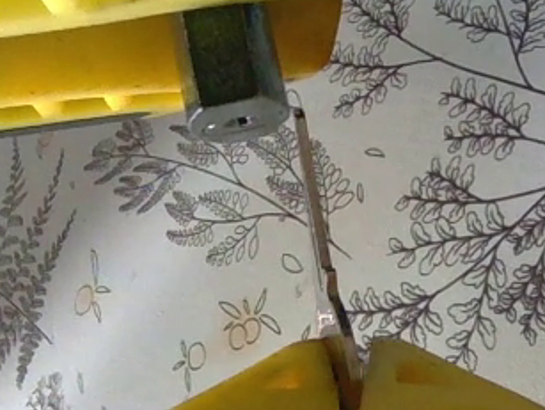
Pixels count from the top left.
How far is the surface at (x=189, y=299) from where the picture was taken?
6.3 in
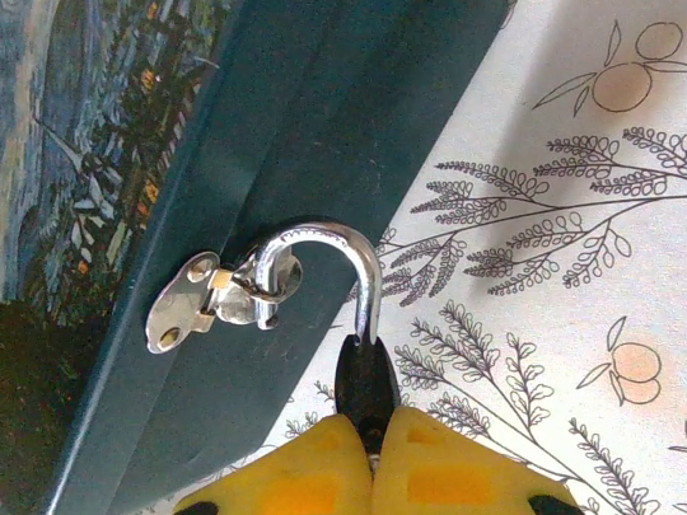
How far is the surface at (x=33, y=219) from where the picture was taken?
3.9 in
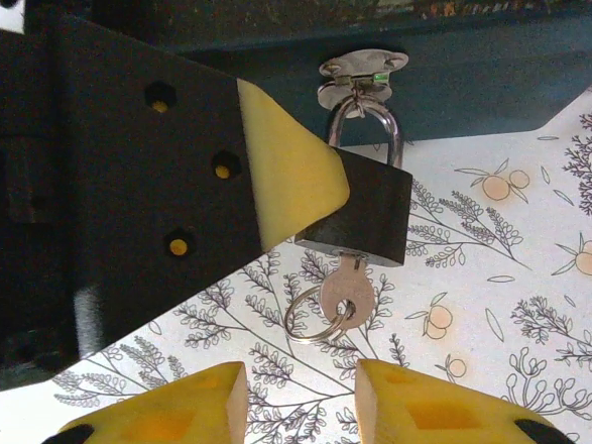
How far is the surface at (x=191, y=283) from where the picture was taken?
2.5 in
